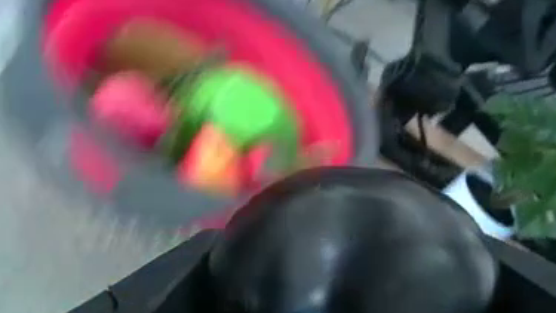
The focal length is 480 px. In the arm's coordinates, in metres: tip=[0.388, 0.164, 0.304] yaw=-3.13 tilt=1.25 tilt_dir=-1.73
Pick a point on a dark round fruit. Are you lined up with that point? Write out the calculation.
Dark round fruit: pixel (340, 285)
Where the gripper would land if lowered vertically: (345, 251)
Offset right in the image ≈ -0.013 m
Offset up in the image ≈ -0.026 m
Image right, in the arm's axes = (cos(yaw), sin(yaw)) = (cos(-3.13), sin(-3.13)) = (-1.000, -0.012)
Image up, in the arm's axes = (-sin(yaw), cos(yaw)) = (0.012, -1.000)
Move = offset right · image right + offset up · image up = -0.013 · (-1.000, -0.012) + (-0.026) · (0.012, -1.000) = (0.013, 0.026) m
New position = tip + move = (0.388, 0.164) + (0.013, 0.026) = (0.401, 0.190) m
Distance to move = √(0.013² + 0.026²) = 0.029 m
Lined up (within 0.02 m)? 0.029 ≥ 0.02, so no
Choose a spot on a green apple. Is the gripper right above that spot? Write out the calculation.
Green apple: pixel (237, 104)
Where the gripper would land if lowered vertically: (345, 251)
Offset right in the image ≈ -0.015 m
Offset up in the image ≈ 0.137 m
Image right, in the arm's axes = (cos(yaw), sin(yaw)) = (cos(-3.13), sin(-3.13)) = (-1.000, -0.012)
Image up, in the arm's axes = (-sin(yaw), cos(yaw)) = (0.012, -1.000)
Move = offset right · image right + offset up · image up = -0.015 · (-1.000, -0.012) + 0.137 · (0.012, -1.000) = (0.017, -0.137) m
New position = tip + move = (0.388, 0.164) + (0.017, -0.137) = (0.405, 0.027) m
Distance to move = √(0.017² + (-0.137)²) = 0.138 m
Lined up (within 0.02 m)? 0.138 ≥ 0.02, so no
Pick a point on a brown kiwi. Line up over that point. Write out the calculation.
Brown kiwi: pixel (156, 45)
Where the gripper would land if lowered vertically: (345, 251)
Offset right in the image ≈ -0.065 m
Offset up in the image ≈ 0.182 m
Image right, in the arm's axes = (cos(yaw), sin(yaw)) = (cos(-3.13), sin(-3.13)) = (-1.000, -0.012)
Image up, in the arm's axes = (-sin(yaw), cos(yaw)) = (0.012, -1.000)
Move = offset right · image right + offset up · image up = -0.065 · (-1.000, -0.012) + 0.182 · (0.012, -1.000) = (0.067, -0.181) m
New position = tip + move = (0.388, 0.164) + (0.067, -0.181) = (0.455, -0.017) m
Distance to move = √(0.067² + (-0.181)²) = 0.193 m
Already lined up (within 0.02 m)? 0.193 ≥ 0.02, so no
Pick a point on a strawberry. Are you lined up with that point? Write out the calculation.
Strawberry: pixel (126, 111)
Where the gripper would land if lowered vertically: (345, 251)
Offset right in the image ≈ -0.062 m
Offset up in the image ≈ 0.095 m
Image right, in the arm's axes = (cos(yaw), sin(yaw)) = (cos(-3.13), sin(-3.13)) = (-1.000, -0.012)
Image up, in the arm's axes = (-sin(yaw), cos(yaw)) = (0.012, -1.000)
Move = offset right · image right + offset up · image up = -0.062 · (-1.000, -0.012) + 0.095 · (0.012, -1.000) = (0.063, -0.094) m
New position = tip + move = (0.388, 0.164) + (0.063, -0.094) = (0.451, 0.070) m
Distance to move = √(0.063² + (-0.094)²) = 0.113 m
Lined up (within 0.02 m)? 0.113 ≥ 0.02, so no
